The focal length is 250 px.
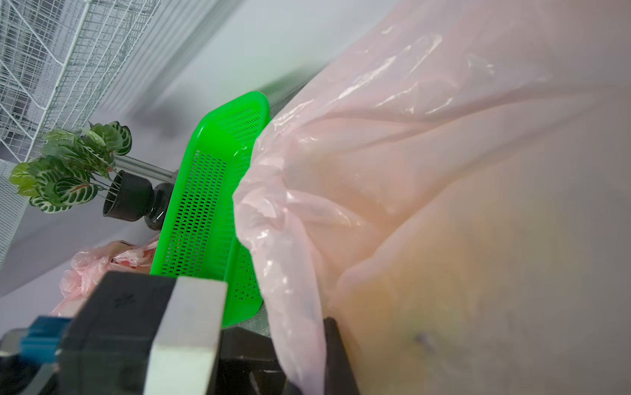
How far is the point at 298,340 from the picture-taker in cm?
7.8

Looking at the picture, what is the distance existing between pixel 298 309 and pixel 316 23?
44.2cm

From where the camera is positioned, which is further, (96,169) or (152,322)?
(96,169)

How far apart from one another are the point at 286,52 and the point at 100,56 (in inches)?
10.75

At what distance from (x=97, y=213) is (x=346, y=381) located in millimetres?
891

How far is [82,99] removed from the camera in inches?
14.59

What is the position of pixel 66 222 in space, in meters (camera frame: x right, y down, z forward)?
(-0.642, 0.060, 0.661)

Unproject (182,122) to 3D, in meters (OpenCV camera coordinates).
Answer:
(-0.335, -0.179, 0.640)

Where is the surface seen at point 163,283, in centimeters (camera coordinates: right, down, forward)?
(-5.4, 2.8, 9.1)

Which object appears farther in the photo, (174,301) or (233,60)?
(233,60)

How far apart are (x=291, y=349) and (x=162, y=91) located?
2.083 feet

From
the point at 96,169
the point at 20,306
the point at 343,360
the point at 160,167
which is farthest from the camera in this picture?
the point at 160,167

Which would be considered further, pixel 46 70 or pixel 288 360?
pixel 46 70

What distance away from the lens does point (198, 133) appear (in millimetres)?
528

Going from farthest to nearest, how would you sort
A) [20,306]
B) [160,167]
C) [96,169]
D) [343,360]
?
[160,167]
[20,306]
[96,169]
[343,360]

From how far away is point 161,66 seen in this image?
50.0cm

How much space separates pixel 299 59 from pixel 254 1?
0.370 feet

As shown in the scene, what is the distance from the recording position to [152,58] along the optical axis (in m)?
0.485

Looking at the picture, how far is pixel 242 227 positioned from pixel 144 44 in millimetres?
520

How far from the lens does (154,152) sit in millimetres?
761

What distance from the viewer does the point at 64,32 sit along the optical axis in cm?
42.5

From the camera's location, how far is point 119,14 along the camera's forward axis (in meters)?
0.258

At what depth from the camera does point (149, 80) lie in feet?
1.742
